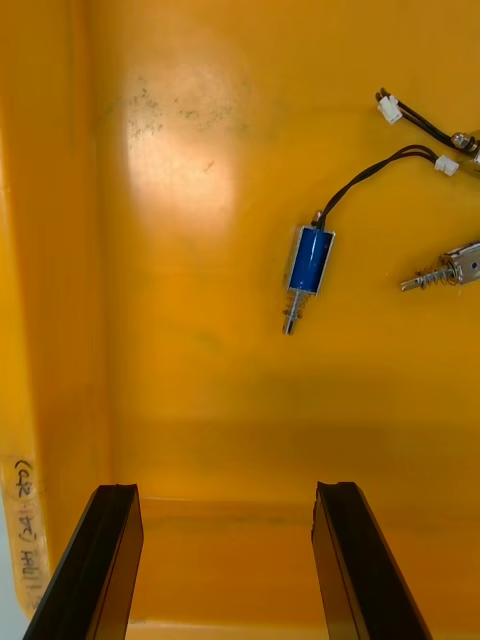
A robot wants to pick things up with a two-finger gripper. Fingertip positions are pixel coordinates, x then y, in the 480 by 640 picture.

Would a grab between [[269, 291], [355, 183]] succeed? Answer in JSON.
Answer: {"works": false, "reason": "slips"}

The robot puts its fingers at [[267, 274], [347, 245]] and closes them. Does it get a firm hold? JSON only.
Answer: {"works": true}

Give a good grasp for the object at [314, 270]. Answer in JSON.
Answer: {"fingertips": [[265, 249], [345, 271]]}

